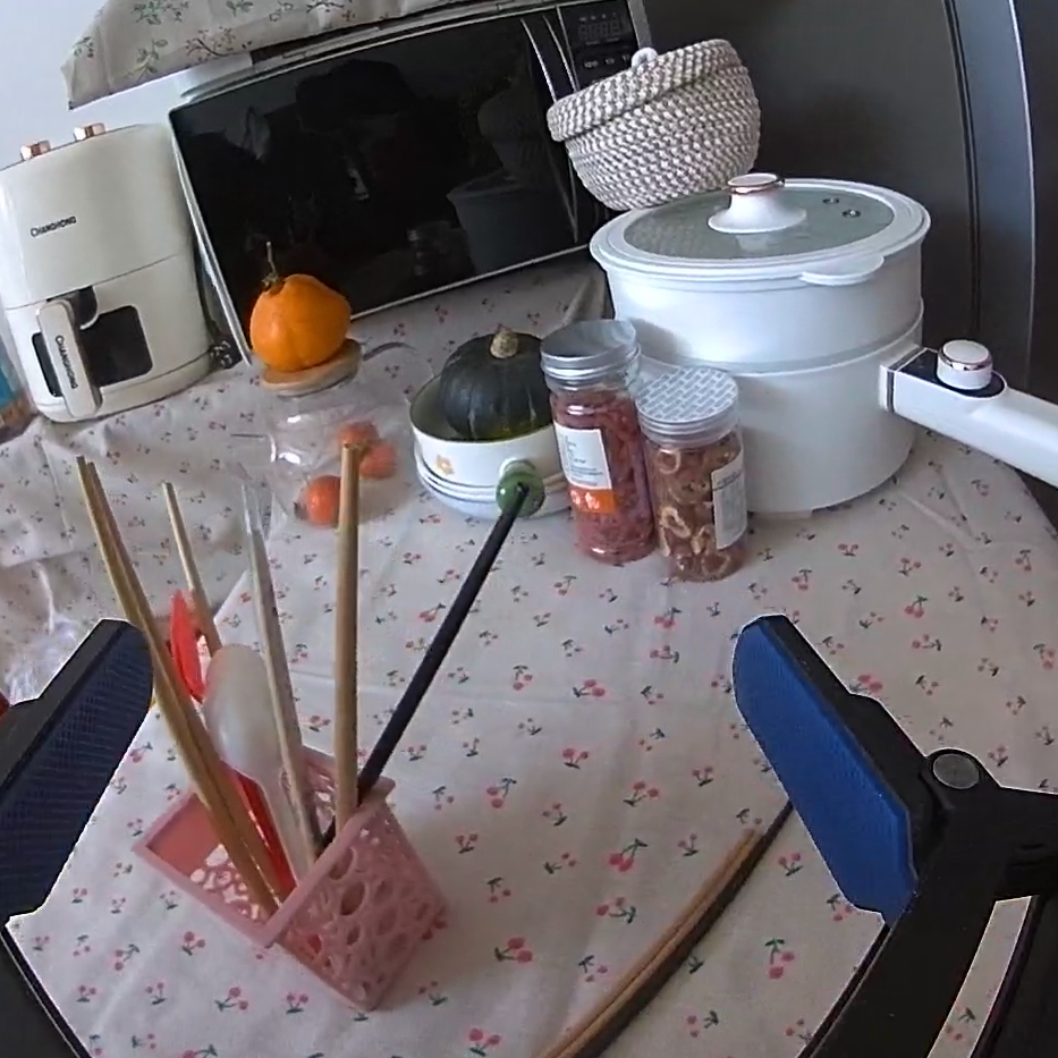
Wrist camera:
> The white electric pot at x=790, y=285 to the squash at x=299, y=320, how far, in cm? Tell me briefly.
That's roughly 33.9 cm.
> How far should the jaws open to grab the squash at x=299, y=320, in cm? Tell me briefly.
I'd put it at 7.8 cm.
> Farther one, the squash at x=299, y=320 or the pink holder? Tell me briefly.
Looks like the squash.
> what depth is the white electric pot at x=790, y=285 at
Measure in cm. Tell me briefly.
Close to 33.2 cm.
